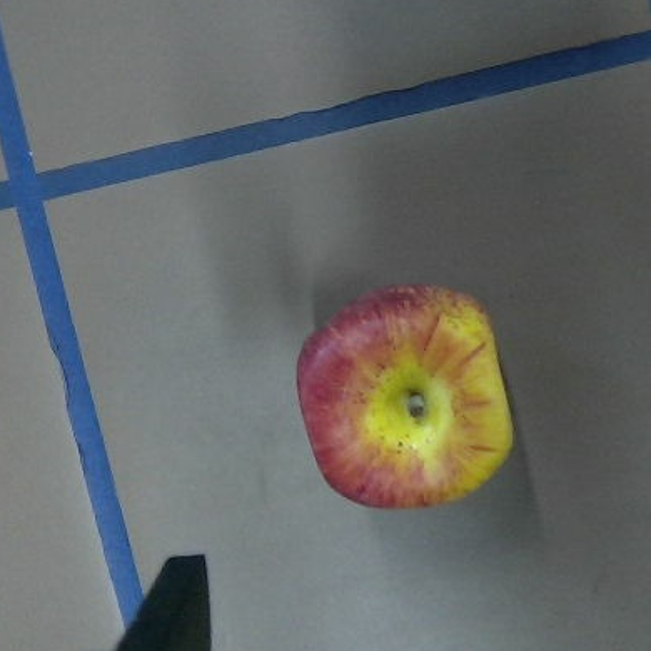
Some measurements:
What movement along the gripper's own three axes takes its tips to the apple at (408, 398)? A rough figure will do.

left by 0.01 metres / up by 0.02 metres / forward by 0.07 metres

